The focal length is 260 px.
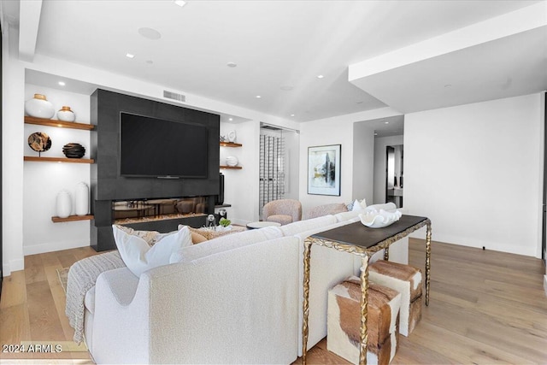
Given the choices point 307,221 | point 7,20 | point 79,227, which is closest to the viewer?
point 307,221

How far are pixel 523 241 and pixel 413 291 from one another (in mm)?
3667

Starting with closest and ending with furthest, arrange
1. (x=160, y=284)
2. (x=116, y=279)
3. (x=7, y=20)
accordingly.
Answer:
1. (x=160, y=284)
2. (x=116, y=279)
3. (x=7, y=20)

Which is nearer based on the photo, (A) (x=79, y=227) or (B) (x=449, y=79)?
(B) (x=449, y=79)

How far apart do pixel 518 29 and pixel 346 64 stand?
174cm

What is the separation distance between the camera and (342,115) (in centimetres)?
656

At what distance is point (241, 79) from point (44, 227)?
380 cm

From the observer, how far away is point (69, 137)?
13.8 feet

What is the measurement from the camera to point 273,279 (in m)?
1.49

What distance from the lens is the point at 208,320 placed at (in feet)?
3.86

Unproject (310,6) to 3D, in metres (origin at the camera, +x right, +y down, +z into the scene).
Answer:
(0.34, -1.62, 2.42)

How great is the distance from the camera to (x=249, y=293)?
4.45 ft

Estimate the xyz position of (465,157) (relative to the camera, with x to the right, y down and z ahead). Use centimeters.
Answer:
(347, -45, 476)

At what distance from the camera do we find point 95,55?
345cm

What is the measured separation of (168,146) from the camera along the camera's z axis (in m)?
4.90

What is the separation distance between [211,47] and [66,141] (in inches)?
114

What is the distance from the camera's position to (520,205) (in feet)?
14.0

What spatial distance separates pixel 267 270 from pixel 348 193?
535cm

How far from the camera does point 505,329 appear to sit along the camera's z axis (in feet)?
6.88

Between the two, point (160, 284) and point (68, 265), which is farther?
point (68, 265)

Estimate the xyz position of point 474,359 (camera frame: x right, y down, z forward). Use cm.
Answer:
(133, 117, 175)

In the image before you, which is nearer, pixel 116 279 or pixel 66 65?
pixel 116 279

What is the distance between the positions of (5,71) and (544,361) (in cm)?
580
